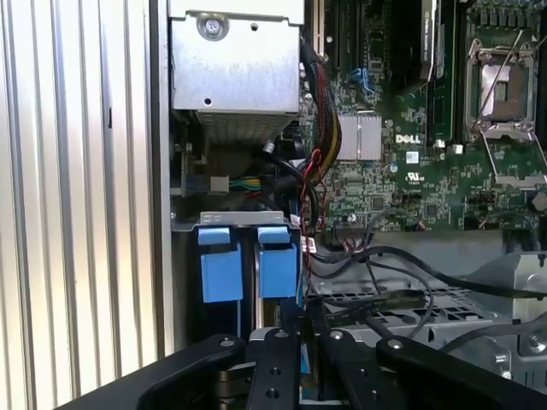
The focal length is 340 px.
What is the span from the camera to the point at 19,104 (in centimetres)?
29.1

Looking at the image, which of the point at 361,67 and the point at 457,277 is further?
the point at 457,277

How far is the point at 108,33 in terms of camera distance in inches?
11.86

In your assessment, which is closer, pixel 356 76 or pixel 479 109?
pixel 356 76

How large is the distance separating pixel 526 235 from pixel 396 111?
201 millimetres

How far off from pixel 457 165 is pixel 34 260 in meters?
0.413

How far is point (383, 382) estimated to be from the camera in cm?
8.0

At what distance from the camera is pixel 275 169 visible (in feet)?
0.895

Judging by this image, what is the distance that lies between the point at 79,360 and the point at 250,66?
1.007 ft

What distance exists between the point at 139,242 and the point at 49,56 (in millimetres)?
181

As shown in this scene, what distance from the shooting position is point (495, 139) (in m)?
0.346

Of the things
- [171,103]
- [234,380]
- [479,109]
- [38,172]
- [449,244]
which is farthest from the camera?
[449,244]

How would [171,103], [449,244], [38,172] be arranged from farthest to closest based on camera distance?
[449,244]
[38,172]
[171,103]

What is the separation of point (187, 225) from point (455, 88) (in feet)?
0.949

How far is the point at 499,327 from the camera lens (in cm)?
23.1

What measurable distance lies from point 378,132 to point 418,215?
0.094m

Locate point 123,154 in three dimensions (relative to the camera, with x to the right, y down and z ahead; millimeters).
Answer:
(-137, -51, 309)

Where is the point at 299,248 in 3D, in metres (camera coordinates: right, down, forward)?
(0.015, 0.021, 0.186)

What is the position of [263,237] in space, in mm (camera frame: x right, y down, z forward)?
(-5, 14, 177)

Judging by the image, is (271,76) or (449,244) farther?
(449,244)

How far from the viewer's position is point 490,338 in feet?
0.718

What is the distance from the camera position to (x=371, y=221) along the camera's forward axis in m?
0.327

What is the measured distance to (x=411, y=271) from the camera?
0.351m
